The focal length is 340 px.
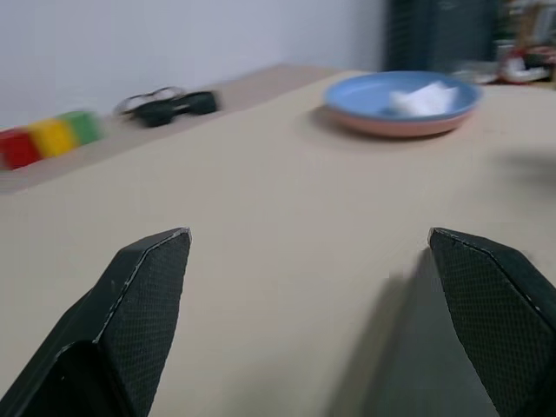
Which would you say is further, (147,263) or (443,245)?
(443,245)

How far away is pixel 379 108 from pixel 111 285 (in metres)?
0.470

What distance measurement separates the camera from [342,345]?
0.591ft

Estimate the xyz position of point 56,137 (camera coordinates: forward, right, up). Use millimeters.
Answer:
(473, -311, 101)

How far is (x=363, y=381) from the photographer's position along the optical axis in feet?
0.530

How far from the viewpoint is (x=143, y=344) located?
6.8cm

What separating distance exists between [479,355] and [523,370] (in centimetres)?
1.4

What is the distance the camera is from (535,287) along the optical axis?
0.209 feet

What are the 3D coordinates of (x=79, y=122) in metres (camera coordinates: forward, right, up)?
(0.490, -0.288, 0.126)

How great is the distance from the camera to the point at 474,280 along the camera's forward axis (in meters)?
0.078

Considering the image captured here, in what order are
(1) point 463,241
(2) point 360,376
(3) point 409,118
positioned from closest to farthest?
1. (1) point 463,241
2. (2) point 360,376
3. (3) point 409,118

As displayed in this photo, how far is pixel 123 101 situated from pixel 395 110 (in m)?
0.485

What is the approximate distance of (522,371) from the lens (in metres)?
0.062

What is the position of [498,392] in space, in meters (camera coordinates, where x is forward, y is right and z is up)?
(0.068, 0.044, -0.037)

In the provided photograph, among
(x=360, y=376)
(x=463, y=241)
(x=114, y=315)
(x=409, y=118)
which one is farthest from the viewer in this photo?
(x=409, y=118)

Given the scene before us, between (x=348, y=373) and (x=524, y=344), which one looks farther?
(x=348, y=373)

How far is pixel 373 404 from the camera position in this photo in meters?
0.151

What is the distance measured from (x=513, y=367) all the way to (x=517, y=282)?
0.052 feet

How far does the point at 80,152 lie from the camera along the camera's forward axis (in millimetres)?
478

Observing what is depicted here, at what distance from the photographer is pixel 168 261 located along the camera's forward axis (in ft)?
0.277

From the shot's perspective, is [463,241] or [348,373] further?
[348,373]
